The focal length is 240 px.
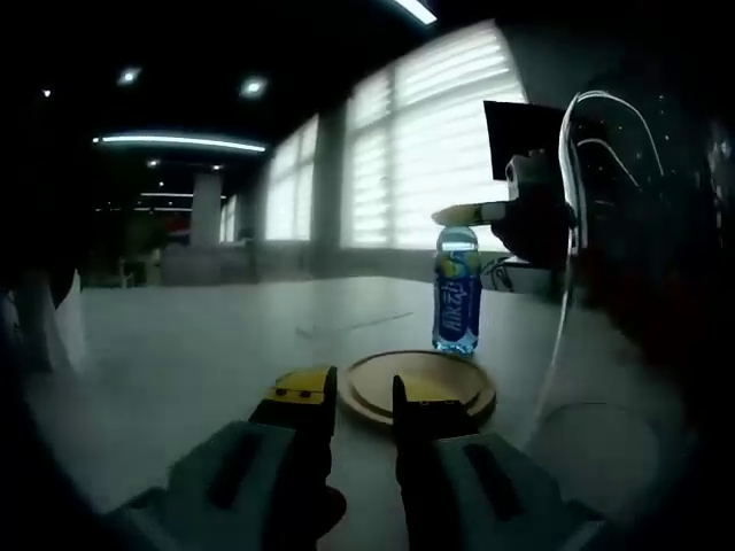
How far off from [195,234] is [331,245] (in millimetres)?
3400

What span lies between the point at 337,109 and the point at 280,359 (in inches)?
118.55

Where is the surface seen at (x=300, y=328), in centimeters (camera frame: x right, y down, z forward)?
(-14.2, 12.1, 44.3)

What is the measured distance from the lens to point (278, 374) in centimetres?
26.1

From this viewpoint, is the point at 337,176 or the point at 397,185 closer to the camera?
the point at 397,185

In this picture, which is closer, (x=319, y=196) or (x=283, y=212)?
(x=319, y=196)

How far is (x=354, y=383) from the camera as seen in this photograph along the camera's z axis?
227 millimetres

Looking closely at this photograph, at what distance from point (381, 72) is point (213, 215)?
412.6 cm

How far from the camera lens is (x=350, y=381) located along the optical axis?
0.763ft

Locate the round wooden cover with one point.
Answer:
(417,385)

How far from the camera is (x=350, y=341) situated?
0.394 m

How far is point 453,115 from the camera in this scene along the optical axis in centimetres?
147.2

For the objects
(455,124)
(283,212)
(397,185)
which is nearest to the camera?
(455,124)

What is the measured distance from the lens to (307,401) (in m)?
0.084

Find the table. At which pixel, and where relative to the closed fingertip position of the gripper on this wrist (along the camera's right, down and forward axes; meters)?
(171, 344), offset (-0.326, 0.078, 0.153)

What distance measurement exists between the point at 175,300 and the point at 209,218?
15.009ft

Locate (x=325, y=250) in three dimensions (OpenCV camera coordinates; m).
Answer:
(-0.523, -0.165, 2.592)

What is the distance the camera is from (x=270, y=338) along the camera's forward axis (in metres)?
0.382

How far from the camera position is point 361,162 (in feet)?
7.213
